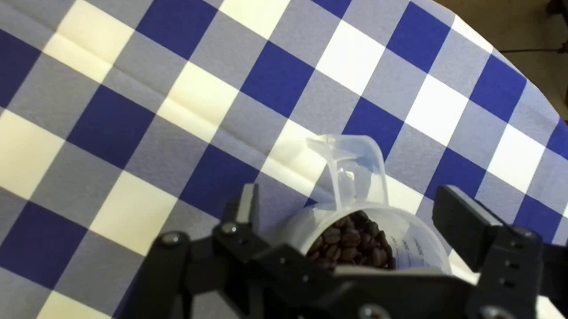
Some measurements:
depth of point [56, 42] 8.3 inches
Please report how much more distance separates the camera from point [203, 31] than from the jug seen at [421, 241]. 2.0 inches
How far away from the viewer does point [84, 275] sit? 8.2 inches
